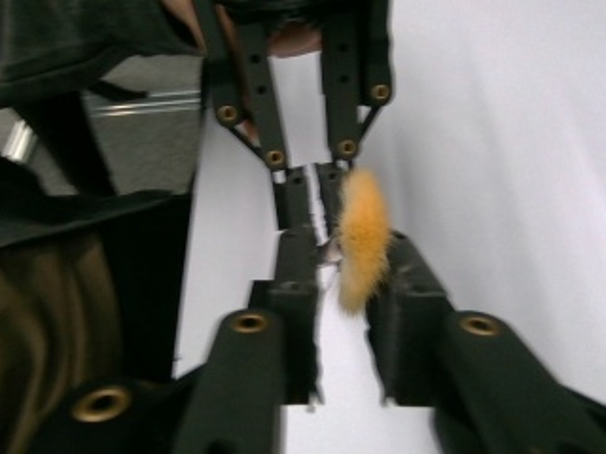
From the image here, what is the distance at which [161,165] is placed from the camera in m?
1.078

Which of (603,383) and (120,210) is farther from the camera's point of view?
(120,210)

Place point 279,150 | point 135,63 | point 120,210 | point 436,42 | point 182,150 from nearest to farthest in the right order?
point 279,150 < point 436,42 < point 120,210 < point 182,150 < point 135,63

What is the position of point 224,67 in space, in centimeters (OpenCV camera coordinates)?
(-2.8, -5.6, 14.5)

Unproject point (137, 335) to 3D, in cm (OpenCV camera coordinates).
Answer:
(-15.0, 9.9, 37.0)

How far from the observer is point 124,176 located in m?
1.076

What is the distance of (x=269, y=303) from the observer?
0.266 ft

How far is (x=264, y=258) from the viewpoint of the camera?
268mm

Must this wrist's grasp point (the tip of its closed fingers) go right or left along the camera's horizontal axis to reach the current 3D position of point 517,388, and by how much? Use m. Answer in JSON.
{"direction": "right", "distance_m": 0.022}

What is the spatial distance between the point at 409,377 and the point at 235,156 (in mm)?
253

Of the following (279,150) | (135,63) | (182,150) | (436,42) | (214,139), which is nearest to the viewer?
(279,150)

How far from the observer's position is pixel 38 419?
11.52 inches

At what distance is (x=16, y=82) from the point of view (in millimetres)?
293

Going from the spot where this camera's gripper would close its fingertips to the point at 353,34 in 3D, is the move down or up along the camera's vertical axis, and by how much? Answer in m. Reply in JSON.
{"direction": "up", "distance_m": 0.074}

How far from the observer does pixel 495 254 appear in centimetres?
25.3

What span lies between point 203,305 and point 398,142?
7.03 inches

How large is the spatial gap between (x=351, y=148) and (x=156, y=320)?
0.291 metres

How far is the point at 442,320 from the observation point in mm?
75

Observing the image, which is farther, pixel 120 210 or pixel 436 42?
pixel 120 210

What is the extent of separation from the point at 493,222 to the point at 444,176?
0.045m

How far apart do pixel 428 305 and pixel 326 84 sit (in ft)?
0.334

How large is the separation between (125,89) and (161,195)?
0.866 m

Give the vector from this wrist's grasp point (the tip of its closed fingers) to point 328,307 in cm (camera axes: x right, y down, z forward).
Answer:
(0.8, 4.2, 13.5)

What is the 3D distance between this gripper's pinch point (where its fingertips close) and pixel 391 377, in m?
0.040

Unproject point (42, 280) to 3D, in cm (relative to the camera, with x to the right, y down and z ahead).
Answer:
(-21.9, 4.5, 34.2)

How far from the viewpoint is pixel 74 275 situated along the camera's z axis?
364 millimetres

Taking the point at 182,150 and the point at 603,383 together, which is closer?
the point at 603,383
